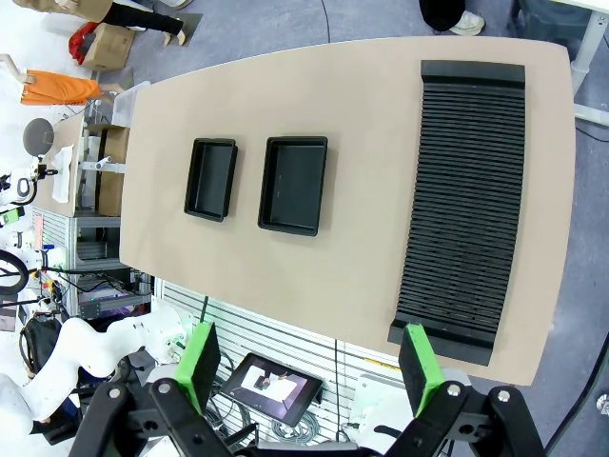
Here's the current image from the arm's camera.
> Which is closest to the camera between point (505, 272) and point (582, 313)?
Comparing how far point (505, 272) and point (582, 313) are from the camera, the nearer is point (505, 272).
> camera to point (304, 183) distance pls
Looking through the camera, point (304, 183) is about 0.675 m away.
> Is the camera more than 0.2 m away from point (553, 184)? Answer yes or no.
yes
> Would point (90, 54) be more than 1.5 m from the camera in this shot? Answer yes or no.
yes
